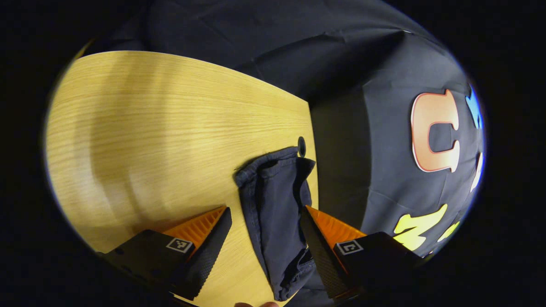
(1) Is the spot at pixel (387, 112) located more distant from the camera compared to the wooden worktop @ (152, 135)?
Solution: Yes
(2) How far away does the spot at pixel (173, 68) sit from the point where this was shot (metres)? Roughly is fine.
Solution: Roughly 0.10 m.
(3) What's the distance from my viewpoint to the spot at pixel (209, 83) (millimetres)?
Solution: Approximately 136 mm.
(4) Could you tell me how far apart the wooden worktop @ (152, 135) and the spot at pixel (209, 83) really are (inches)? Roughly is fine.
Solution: It comes to 4 in.
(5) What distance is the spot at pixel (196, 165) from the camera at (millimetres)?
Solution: About 124 mm.
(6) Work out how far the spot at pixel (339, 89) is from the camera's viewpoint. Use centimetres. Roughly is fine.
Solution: Depth: 37 cm.
